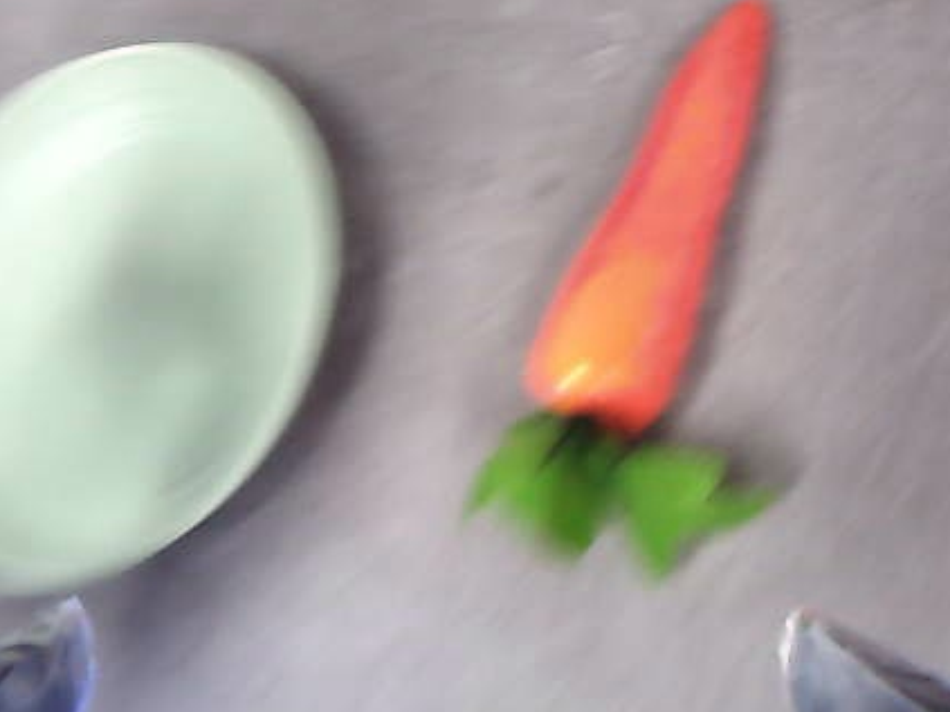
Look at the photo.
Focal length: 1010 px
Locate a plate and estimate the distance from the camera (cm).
(93, 313), 39 cm
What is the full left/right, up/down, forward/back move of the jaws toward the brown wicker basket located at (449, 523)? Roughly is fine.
I don't see any brown wicker basket in this image.
